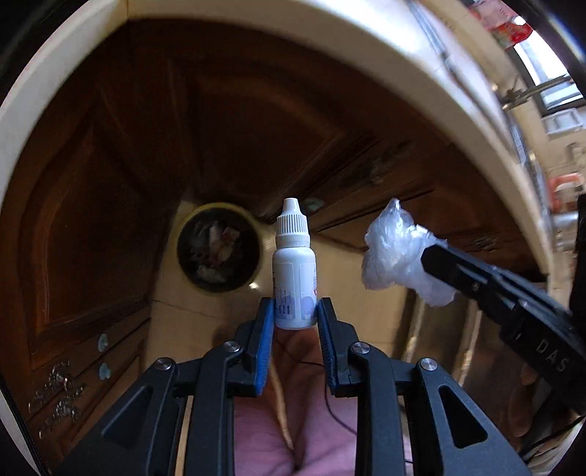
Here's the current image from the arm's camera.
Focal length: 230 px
**Question:** Between the small white dropper bottle @ (x=295, y=267) and the round bin @ (x=218, y=252), which is nearer the lens?
A) the round bin B) the small white dropper bottle
**Answer:** B)

**Question:** In terms of depth, which comes first from the camera: the plastic wad @ (x=397, y=252) or pixel (x=150, y=90)?
A) the plastic wad @ (x=397, y=252) B) pixel (x=150, y=90)
**Answer:** A)

**Question:** Range to pixel (x=170, y=161)?
A) 38.7 cm B) 60.9 cm C) 95.8 cm
**Answer:** A)

**Question:** From the viewpoint of this shot, is pixel (x=261, y=242) under 110 cm away?
A) Yes B) No
**Answer:** A)

**Question:** Could you estimate how much farther pixel (x=293, y=156) is from the camera than pixel (x=374, y=95)?
A) 28.9 cm B) 14.9 cm
**Answer:** B)

**Question:** Is pixel (x=271, y=313) less than 17 cm from the camera?
A) No B) Yes
**Answer:** B)

**Question:** what's the real distance the plastic wad @ (x=397, y=252) to pixel (x=231, y=364)
A) 5.1 cm B) 1.5 cm C) 9.4 cm D) 2.7 cm
**Answer:** C)

**Question:** is pixel (x=231, y=364) closer than 3.4 cm to the camera
A) No B) Yes
**Answer:** A)

